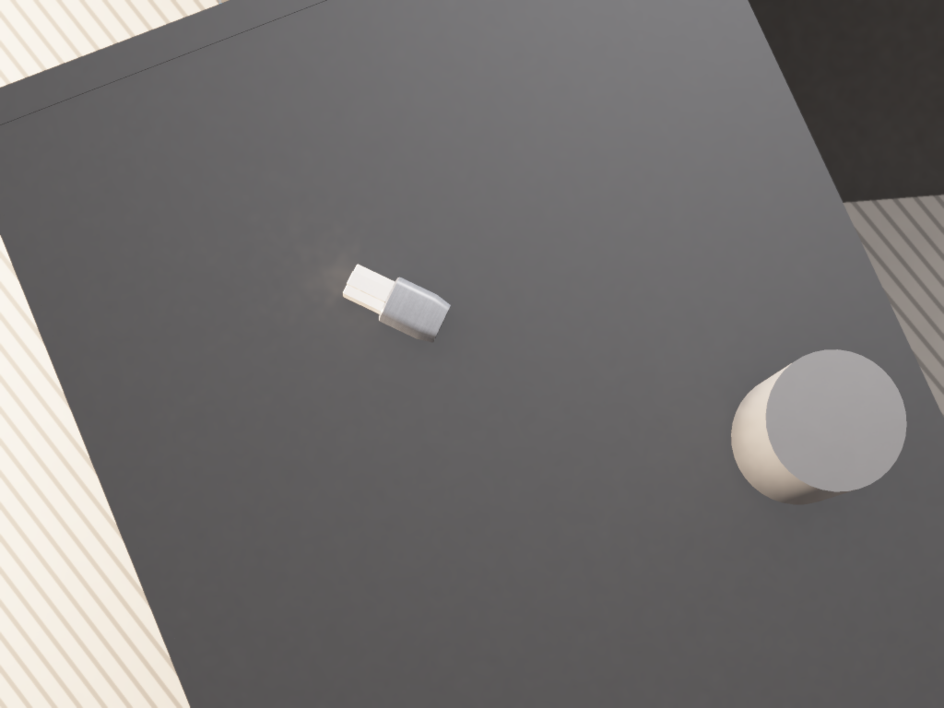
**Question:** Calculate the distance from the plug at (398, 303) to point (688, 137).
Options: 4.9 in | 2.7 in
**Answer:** 4.9 in

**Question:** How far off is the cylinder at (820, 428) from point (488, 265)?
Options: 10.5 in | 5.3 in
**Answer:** 5.3 in

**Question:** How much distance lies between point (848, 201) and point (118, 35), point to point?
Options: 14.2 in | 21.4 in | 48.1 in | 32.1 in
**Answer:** 21.4 in

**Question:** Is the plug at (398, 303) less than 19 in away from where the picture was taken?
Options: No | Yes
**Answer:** No

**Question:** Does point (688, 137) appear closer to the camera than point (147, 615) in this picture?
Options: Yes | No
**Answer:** Yes

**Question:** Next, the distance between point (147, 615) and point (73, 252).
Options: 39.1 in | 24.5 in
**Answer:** 24.5 in

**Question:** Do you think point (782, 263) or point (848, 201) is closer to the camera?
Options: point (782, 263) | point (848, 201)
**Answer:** point (782, 263)

